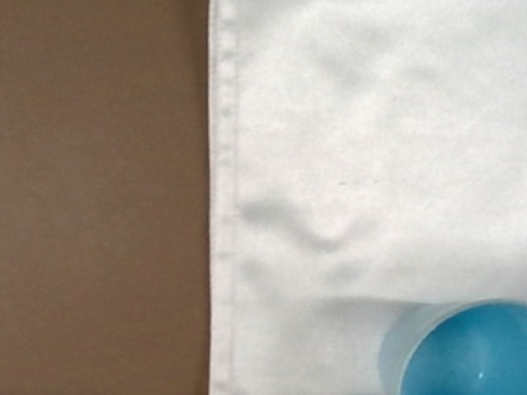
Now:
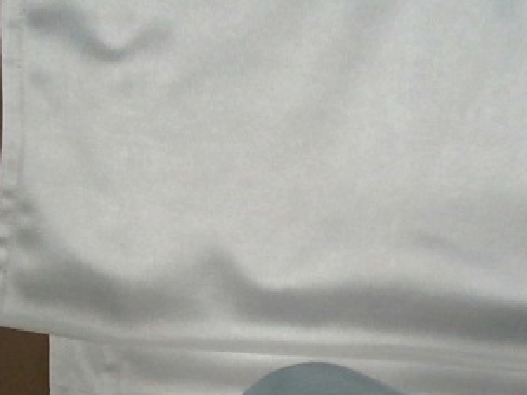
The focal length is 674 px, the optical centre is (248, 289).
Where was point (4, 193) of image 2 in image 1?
[217, 386]
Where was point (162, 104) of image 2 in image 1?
[376, 290]
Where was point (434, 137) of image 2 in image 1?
out of view
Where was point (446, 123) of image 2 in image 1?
out of view
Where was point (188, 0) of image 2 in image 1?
[399, 190]
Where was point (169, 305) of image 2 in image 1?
out of view
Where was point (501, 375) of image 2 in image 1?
out of view
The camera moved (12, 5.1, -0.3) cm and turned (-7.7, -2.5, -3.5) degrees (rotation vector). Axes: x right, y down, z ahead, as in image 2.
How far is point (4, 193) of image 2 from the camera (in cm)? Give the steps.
In image 1: (217, 386)
Lens distortion: small
With the camera's turn undone = (217, 386) rotated by (7.7, 2.5, 3.5) degrees = (244, 294)
Parallax in x = 244 - 4 = 240 px
Pixels from centre = 244 - 248 = -4 px
Depth = (focal length · move right - pixels from centre · move ahead) / parallax = (674 · 12 - (-4) · (-0.3)) / 240 = (8088 - 1.2) / 240 = 8086.8 / 240 = 33.7 cm
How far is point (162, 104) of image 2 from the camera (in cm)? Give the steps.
In image 1: (376, 290)
Lens distortion: small
With the camera's turn undone = (376, 290) rotated by (7.7, 2.5, 3.5) degrees = (410, 207)
Parallax in x = 410 - 162 = 248 px
Pixels from centre = 410 - 248 = 162 px
Depth = (focal length · move right - pixels from centre · move ahead) / parallax = (674 · 12 - 162 · (-0.3)) / 248 = (8088 - (-48.6)) / 248 = 8136.6 / 248 = 32.8 cm
